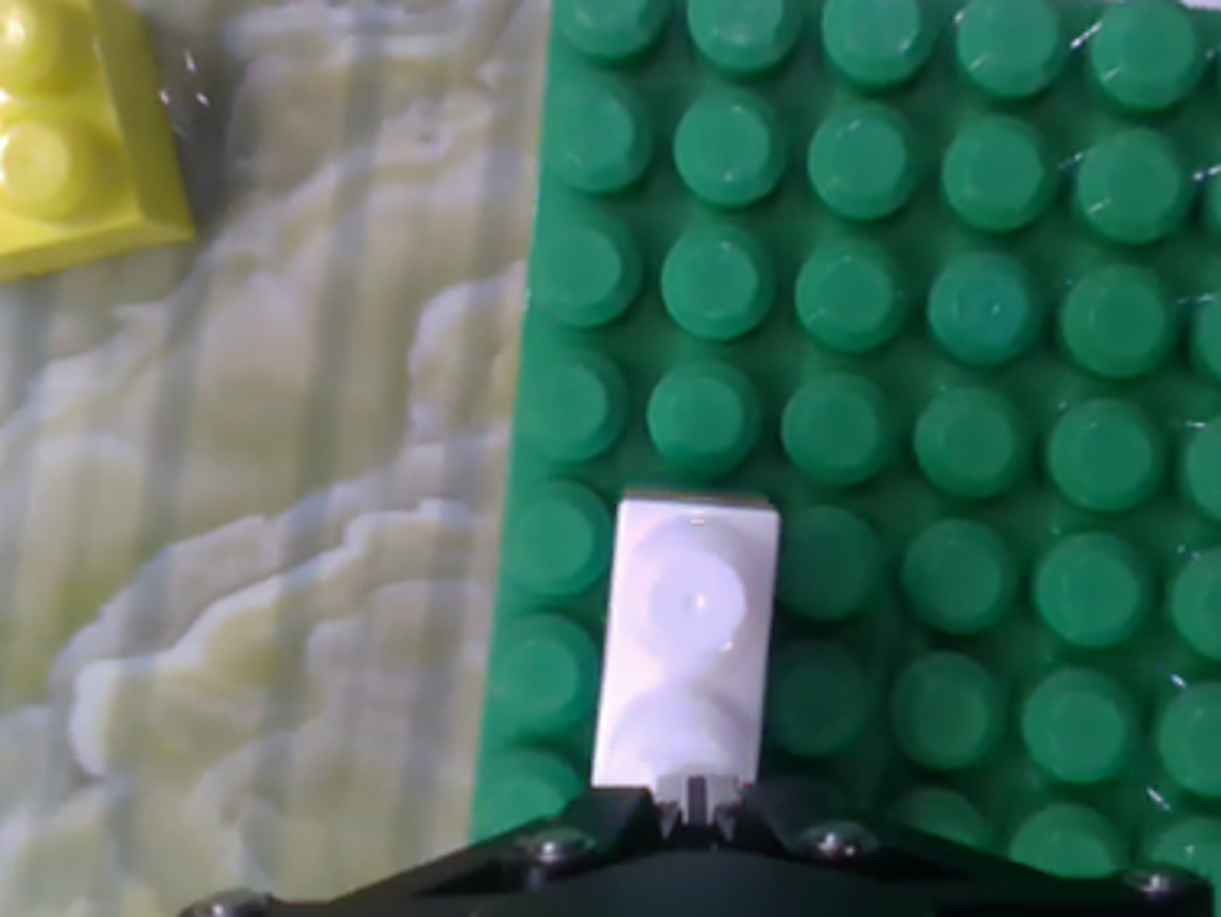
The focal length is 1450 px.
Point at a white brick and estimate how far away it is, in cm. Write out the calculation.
Location: (692, 637)
Edge pixels: (604, 638), (768, 654)
Size in the image = sqrt((768 - 604)^2 + (654 - 638)^2) = 165 px
Actual size: about 3.2 cm
Distance = focal length * actual size / size in the image = 1450 * 3.2 / 165 = 28.1 cm
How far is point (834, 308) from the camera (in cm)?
34.0
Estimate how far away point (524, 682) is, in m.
0.340
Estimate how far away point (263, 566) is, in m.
0.400
